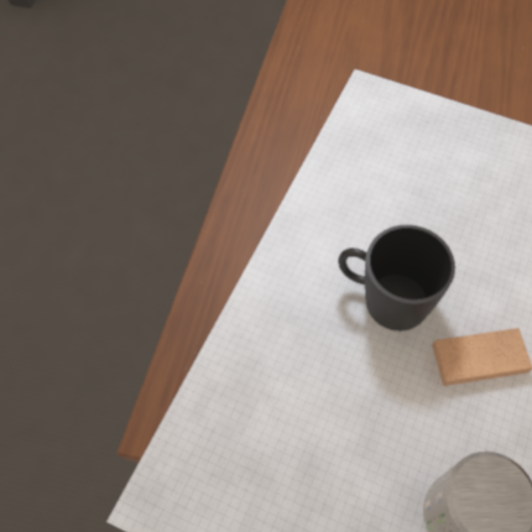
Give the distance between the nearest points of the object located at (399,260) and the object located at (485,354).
0.9 inches
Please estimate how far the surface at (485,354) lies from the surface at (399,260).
5.3 inches
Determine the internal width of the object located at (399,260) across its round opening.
3.2 inches
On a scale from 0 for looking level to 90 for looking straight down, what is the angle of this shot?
62°
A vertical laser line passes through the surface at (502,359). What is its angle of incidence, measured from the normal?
0°
